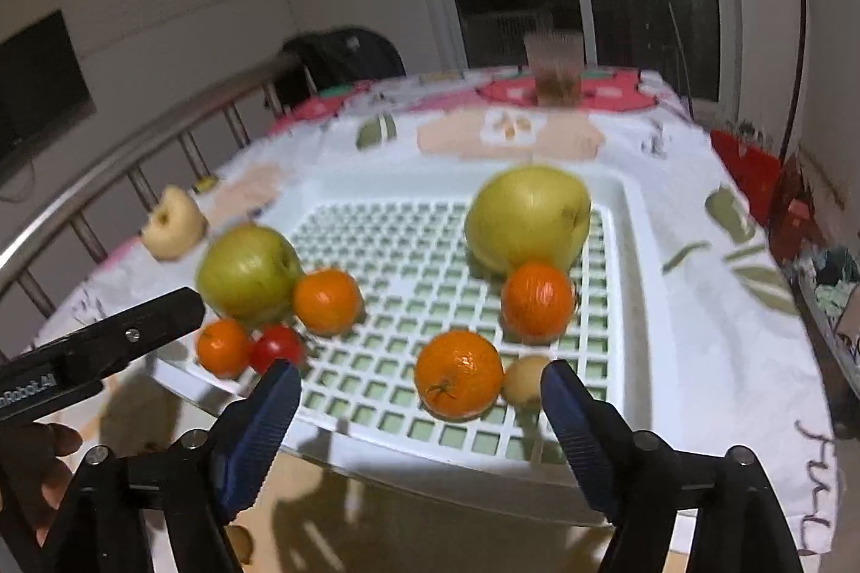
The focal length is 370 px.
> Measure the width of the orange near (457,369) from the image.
roughly 0.039 m
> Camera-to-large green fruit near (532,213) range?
The large green fruit near (532,213) sits about 0.183 m away.
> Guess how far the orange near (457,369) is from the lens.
0.152 m or so.
